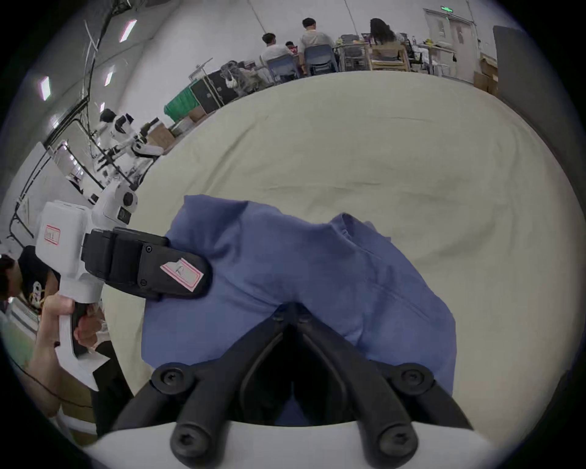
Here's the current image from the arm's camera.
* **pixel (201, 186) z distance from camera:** 13.1 inches.
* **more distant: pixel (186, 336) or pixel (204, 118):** Pixel (204, 118).
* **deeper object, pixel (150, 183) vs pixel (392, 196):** Pixel (150, 183).
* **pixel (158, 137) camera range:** 177.8 inches.
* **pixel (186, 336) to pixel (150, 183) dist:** 31.8 inches.
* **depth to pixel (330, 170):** 8.8 inches.
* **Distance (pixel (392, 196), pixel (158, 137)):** 300.4 inches.
